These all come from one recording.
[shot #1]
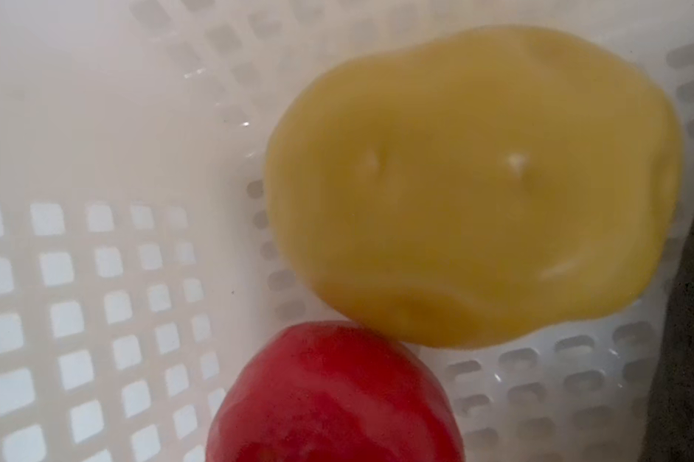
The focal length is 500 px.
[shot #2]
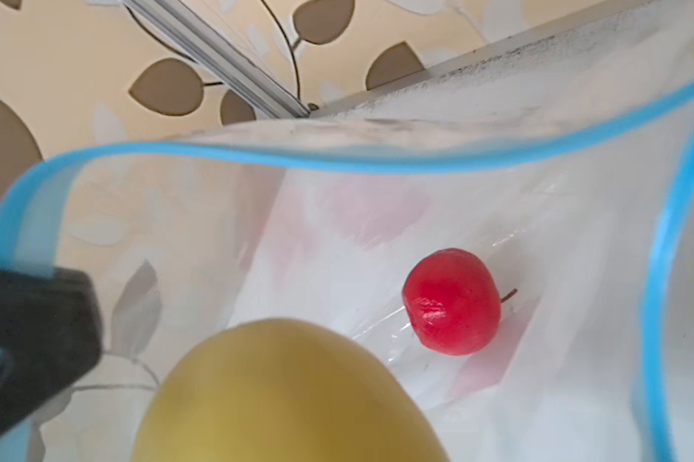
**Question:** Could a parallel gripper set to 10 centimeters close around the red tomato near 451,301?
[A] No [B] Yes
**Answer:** B

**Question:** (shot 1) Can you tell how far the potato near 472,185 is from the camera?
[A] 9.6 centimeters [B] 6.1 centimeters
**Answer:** A

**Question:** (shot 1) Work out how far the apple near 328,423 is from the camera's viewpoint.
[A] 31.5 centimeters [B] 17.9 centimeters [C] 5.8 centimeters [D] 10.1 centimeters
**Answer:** D

